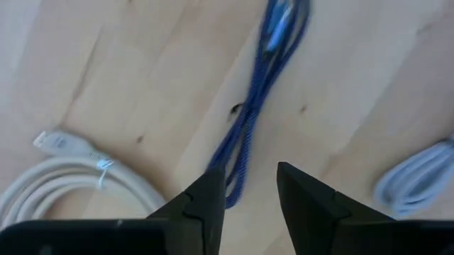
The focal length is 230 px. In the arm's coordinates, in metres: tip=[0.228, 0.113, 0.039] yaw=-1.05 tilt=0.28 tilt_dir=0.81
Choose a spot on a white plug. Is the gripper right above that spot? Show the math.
White plug: pixel (62, 144)
Going straight down, the gripper lands at: (250, 152)
Error right in the image: about -0.140 m
Error up in the image: about 0.004 m
Image right, in the arm's axes = (cos(yaw), sin(yaw)) = (cos(-1.05), sin(-1.05)) = (0.498, -0.867)
Image up, in the arm's axes = (-sin(yaw), cos(yaw)) = (0.867, 0.498)
Move = error right * image right + error up * image up = -0.140 * (0.498, -0.867) + 0.004 * (0.867, 0.498) = (-0.066, 0.123) m
Goal = tip + move = (0.228, 0.113) + (-0.066, 0.123) = (0.162, 0.236) m
Length of the move = sqrt((-0.066)^2 + 0.123^2) = 0.140 m
Lined up (within 0.02 m)? 0.140 >= 0.02, so no
